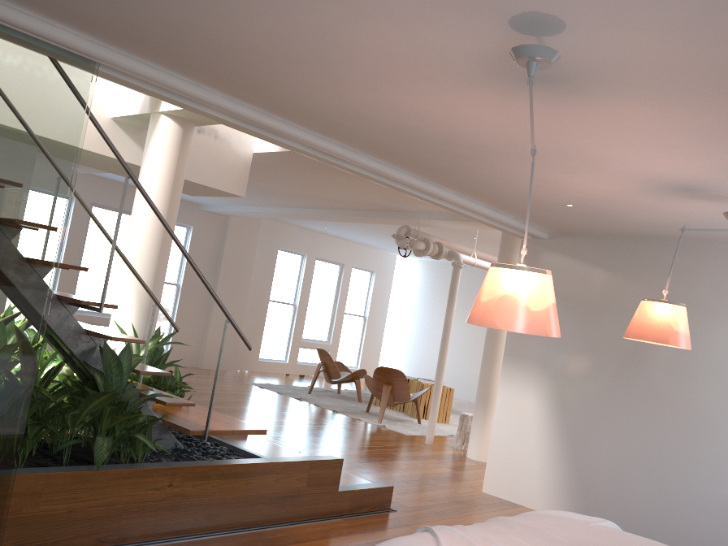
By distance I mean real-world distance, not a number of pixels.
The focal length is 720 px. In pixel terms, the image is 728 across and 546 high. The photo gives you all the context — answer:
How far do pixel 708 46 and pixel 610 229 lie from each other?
359cm

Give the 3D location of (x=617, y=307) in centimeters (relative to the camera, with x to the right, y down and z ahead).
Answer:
(205, 28, 582)

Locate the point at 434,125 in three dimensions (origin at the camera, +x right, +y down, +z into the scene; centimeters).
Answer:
(35, -74, 361)

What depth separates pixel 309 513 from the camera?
4677 millimetres

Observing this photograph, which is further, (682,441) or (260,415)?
(260,415)

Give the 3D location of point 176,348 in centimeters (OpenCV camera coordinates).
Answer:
(-311, 125, 1202)

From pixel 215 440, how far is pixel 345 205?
16.0ft

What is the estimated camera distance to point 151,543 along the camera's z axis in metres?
3.76

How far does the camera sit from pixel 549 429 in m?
6.04

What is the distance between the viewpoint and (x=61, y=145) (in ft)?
10.5

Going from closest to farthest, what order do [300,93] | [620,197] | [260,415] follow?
1. [300,93]
2. [620,197]
3. [260,415]

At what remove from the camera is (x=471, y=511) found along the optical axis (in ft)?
18.4

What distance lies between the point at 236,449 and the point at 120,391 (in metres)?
1.13

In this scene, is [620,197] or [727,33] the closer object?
[727,33]

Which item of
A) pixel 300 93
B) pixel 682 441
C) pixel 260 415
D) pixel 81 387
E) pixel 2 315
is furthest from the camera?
pixel 260 415

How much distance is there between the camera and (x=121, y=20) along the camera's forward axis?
2881mm

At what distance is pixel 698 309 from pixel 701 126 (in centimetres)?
284

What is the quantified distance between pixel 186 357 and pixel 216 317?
83 cm

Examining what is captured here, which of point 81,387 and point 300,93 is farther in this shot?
point 81,387

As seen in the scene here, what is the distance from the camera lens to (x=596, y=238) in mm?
6026

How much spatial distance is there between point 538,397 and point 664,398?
3.45ft

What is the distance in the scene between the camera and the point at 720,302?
17.4ft

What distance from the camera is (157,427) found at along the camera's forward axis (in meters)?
4.29
